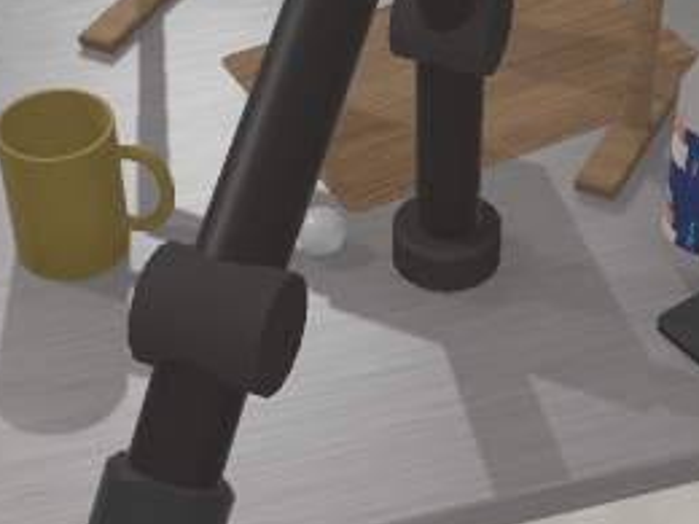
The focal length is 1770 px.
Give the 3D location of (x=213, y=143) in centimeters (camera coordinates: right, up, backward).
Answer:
(-9.7, 8.5, -127.2)

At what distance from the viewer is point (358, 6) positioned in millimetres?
804

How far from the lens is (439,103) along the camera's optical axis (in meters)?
1.06

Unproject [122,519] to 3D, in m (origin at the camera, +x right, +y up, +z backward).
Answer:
(-0.095, -0.108, -0.737)

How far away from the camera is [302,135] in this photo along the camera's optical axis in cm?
77.0

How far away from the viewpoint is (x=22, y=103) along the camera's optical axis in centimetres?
114.8

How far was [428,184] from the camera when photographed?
1.11 metres

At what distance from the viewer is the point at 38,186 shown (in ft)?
3.65

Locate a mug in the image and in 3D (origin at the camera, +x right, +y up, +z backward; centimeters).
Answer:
(76, 192), at (-17.2, 4.4, -111.8)

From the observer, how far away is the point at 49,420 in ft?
3.50

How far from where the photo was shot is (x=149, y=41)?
1.37 m
